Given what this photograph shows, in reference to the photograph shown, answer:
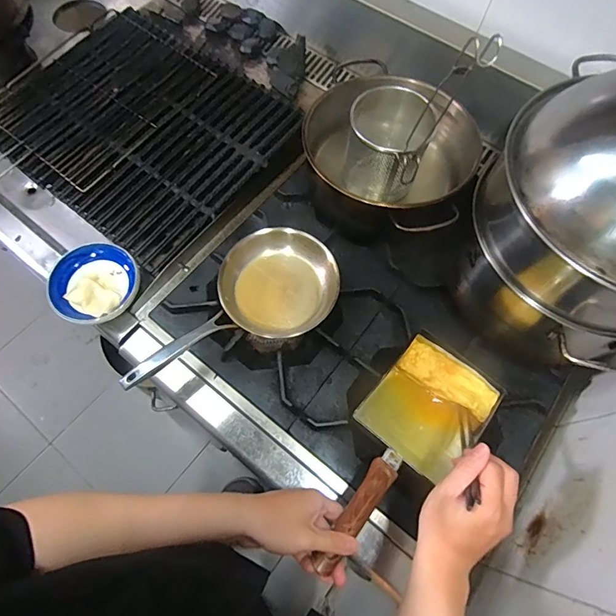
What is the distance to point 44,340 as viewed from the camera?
1.598 metres

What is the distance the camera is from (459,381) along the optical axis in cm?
64.4

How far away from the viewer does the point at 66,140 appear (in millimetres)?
857

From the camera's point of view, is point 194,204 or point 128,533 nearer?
point 128,533

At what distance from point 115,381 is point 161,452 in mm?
313

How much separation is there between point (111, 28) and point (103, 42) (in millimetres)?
43

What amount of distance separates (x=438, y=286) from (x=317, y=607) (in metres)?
1.110

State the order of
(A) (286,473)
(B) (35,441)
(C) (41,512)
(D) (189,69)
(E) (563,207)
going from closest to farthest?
(C) (41,512)
(E) (563,207)
(A) (286,473)
(D) (189,69)
(B) (35,441)

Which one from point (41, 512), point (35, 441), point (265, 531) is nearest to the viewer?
point (41, 512)

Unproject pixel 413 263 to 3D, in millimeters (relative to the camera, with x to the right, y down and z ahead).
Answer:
(187, -80, 755)

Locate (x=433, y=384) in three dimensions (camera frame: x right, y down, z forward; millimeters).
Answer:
(188, 114, 648)

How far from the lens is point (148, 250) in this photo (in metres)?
0.777

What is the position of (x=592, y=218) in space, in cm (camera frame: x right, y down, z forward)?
(34.2, -10.8, 51.9)

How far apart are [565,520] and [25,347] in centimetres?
177.3

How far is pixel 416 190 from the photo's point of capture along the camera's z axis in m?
0.812

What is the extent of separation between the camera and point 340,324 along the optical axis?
29.31 inches

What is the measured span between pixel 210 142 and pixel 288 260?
0.332 metres

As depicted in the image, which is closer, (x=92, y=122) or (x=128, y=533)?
(x=128, y=533)

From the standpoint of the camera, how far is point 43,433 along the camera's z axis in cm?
147.6

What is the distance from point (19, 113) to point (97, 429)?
3.502 ft

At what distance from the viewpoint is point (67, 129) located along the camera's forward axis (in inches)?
34.02

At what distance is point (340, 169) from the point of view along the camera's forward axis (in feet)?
2.773

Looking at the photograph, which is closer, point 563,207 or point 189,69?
point 563,207
